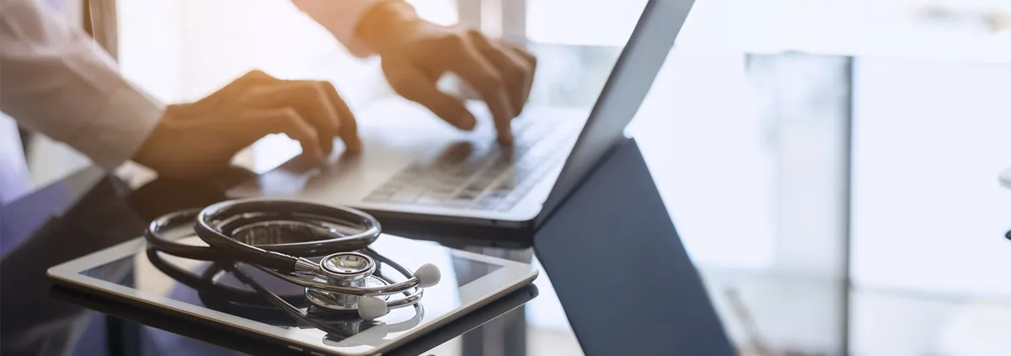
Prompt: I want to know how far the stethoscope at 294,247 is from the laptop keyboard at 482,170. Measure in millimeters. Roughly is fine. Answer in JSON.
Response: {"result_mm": 284}

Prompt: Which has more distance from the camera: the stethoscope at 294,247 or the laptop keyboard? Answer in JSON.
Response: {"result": "laptop keyboard"}

